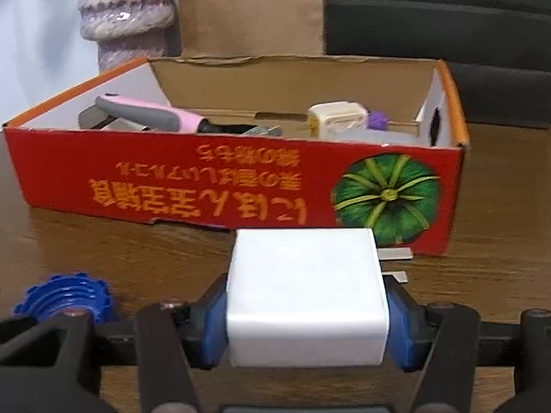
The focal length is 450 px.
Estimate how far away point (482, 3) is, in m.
0.406
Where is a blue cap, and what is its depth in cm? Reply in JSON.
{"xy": [58, 294], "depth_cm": 19.5}
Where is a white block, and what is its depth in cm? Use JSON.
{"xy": [304, 294], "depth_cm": 12.3}
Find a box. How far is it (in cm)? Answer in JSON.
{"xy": [121, 171], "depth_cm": 27.0}
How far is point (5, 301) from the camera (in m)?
0.216
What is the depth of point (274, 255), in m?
0.136
